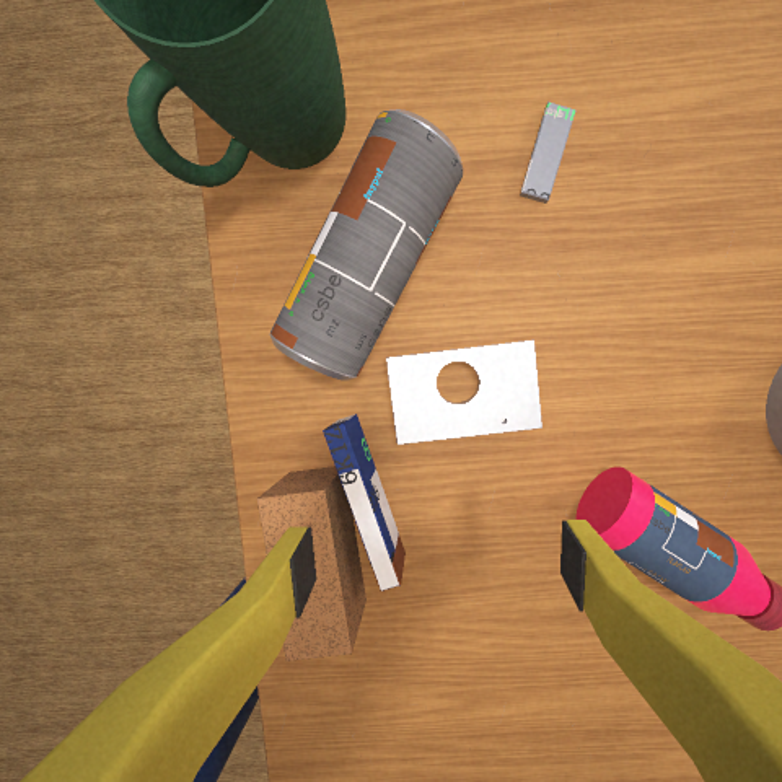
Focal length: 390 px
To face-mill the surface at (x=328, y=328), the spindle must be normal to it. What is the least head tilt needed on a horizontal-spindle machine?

approx. 76°

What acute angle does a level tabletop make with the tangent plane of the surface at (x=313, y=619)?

approx. 0°

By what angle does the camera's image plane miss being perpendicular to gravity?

approx. 8°

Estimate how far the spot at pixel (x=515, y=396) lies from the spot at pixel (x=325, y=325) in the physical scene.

approx. 118 millimeters

